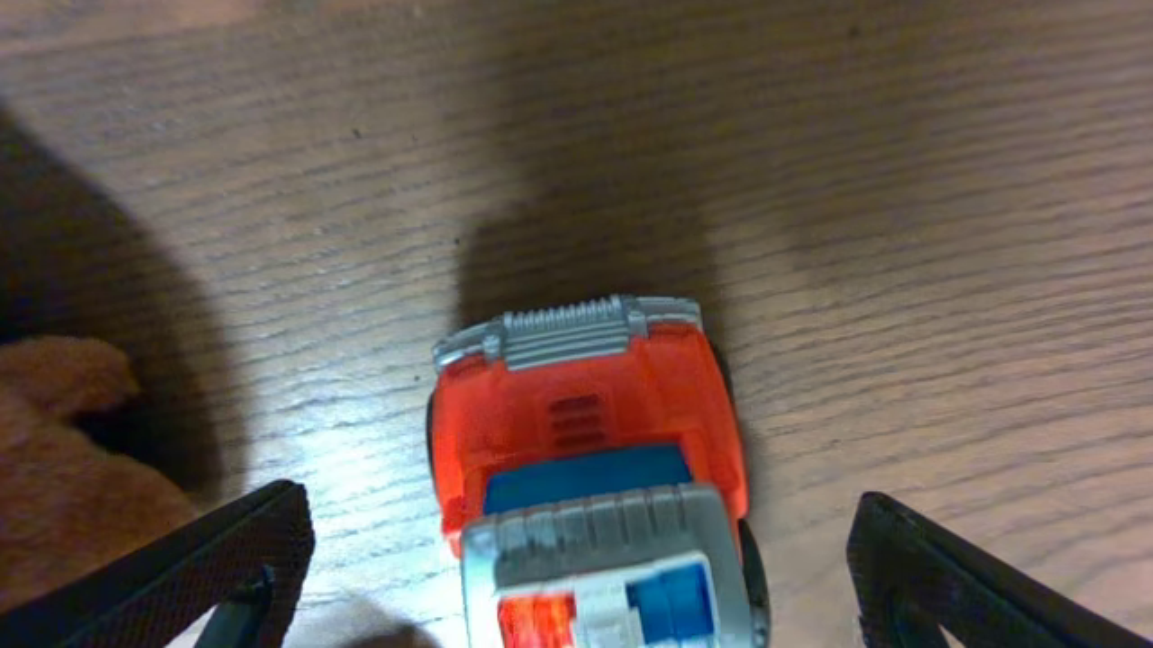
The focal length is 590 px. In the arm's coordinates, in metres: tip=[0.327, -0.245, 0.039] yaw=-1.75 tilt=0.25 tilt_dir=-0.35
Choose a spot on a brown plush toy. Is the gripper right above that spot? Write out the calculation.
Brown plush toy: pixel (72, 468)
Going straight down, the gripper lands at: (570, 536)
Gap right in the image ≈ -0.100 m
Gap up in the image ≈ 0.000 m
Image right, in the arm's axes = (cos(yaw), sin(yaw)) = (cos(-1.75), sin(-1.75)) = (-0.178, -0.984)
Image up, in the arm's axes = (-sin(yaw), cos(yaw)) = (0.984, -0.178)
Move = gap right * image right + gap up * image up = -0.100 * (-0.178, -0.984) + 0.000 * (0.984, -0.178) = (0.018, 0.098) m
Goal = tip + move = (0.327, -0.245) + (0.018, 0.098) = (0.345, -0.147) m
Distance to move = sqrt(0.018^2 + 0.098^2) = 0.100 m
Lined up (within 0.02 m)? 0.100 >= 0.02, so no
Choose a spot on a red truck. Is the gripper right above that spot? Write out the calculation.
Red truck: pixel (586, 450)
Going straight down, the gripper lands at: (570, 536)
Gap right in the image ≈ 0.003 m
Gap up in the image ≈ 0.013 m
Image right, in the arm's axes = (cos(yaw), sin(yaw)) = (cos(-1.75), sin(-1.75)) = (-0.178, -0.984)
Image up, in the arm's axes = (-sin(yaw), cos(yaw)) = (0.984, -0.178)
Move = gap right * image right + gap up * image up = 0.003 * (-0.178, -0.984) + 0.013 * (0.984, -0.178) = (0.012, -0.005) m
Goal = tip + move = (0.327, -0.245) + (0.012, -0.005) = (0.339, -0.250) m
Distance to move = sqrt(0.012^2 + (-0.005)^2) = 0.013 m
Lined up (within 0.02 m)? 0.013 < 0.02, so yes
